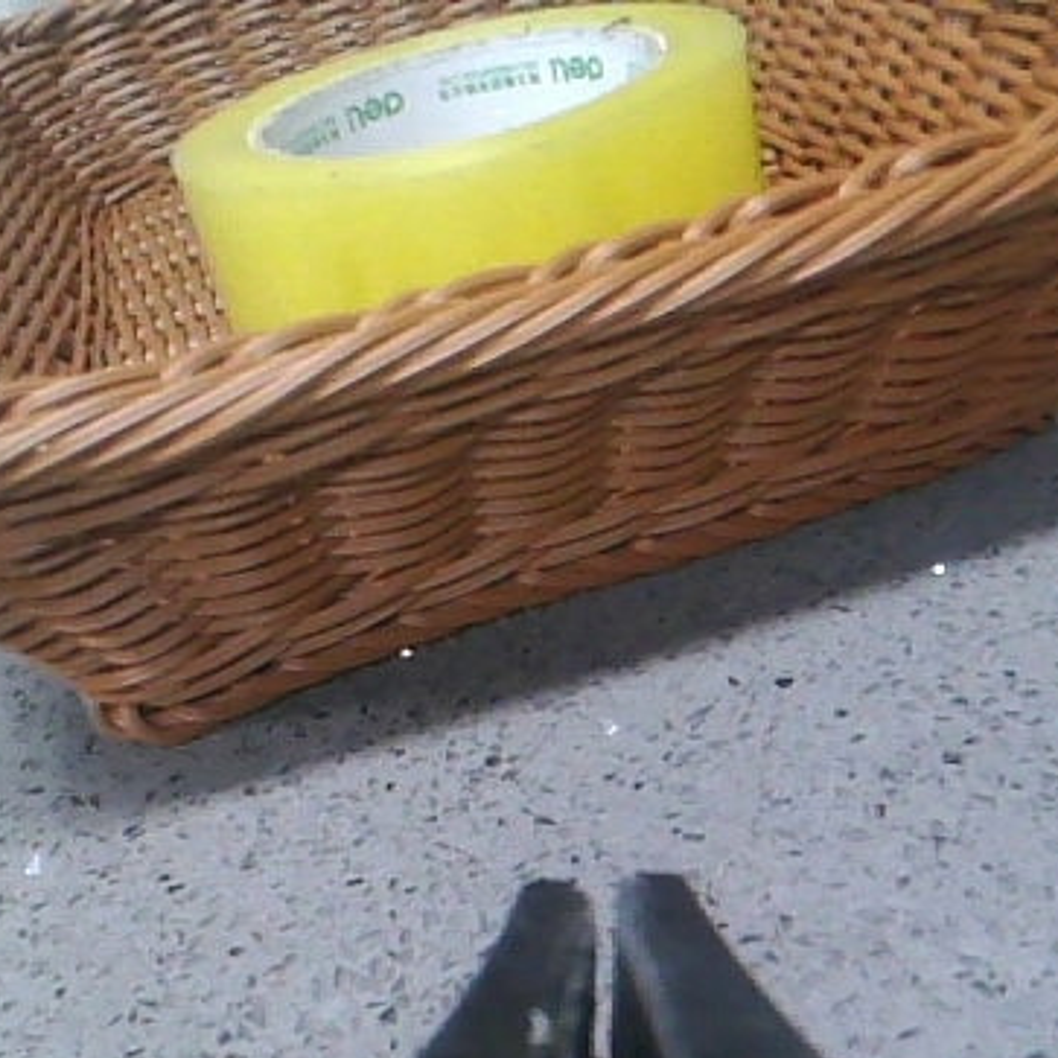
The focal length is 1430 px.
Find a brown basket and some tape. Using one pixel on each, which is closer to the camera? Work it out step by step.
Brown basket: pixel (158, 517), depth: about 18.8 cm
Tape: pixel (435, 158), depth: about 24.2 cm
Depths: 18.8 < 24.2
Answer: brown basket
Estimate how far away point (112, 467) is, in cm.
17.0
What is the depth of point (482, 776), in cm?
20.6
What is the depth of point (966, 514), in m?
0.239
